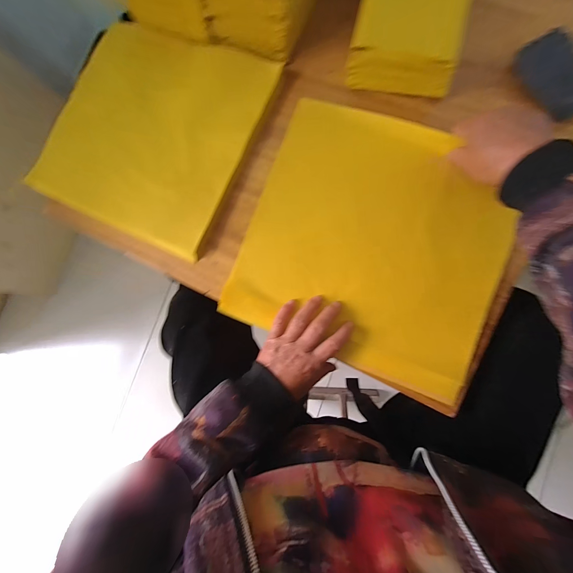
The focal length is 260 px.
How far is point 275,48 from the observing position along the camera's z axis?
378 mm

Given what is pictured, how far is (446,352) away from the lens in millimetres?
317

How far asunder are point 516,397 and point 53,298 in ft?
4.28

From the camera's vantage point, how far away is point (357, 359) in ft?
1.08

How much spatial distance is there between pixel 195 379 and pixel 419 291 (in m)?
0.35

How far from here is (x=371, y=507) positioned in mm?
219

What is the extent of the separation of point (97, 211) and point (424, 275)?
18.66 inches

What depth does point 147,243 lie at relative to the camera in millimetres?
380

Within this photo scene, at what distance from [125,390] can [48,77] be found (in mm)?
1412

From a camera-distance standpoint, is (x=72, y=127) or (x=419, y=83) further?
(x=72, y=127)

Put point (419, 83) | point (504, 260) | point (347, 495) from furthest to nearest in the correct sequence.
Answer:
point (419, 83), point (504, 260), point (347, 495)

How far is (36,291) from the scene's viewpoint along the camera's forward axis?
884 mm

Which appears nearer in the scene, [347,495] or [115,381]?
[347,495]

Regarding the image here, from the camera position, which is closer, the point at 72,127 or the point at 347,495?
the point at 347,495

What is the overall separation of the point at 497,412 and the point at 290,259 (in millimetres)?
354

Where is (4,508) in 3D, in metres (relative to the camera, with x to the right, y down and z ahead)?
(-1.106, 0.873, 1.025)

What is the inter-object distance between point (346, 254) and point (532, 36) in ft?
1.21

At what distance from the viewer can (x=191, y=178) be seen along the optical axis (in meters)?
0.38

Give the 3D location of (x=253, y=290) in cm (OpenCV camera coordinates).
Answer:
(-4.5, 0.6, 35.4)

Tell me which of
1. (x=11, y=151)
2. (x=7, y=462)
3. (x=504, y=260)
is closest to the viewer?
(x=504, y=260)

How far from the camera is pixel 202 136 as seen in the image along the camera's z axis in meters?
0.38

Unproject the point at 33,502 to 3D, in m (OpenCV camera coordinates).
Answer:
(-1.070, 0.910, 1.102)

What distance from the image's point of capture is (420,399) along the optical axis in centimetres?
32.0
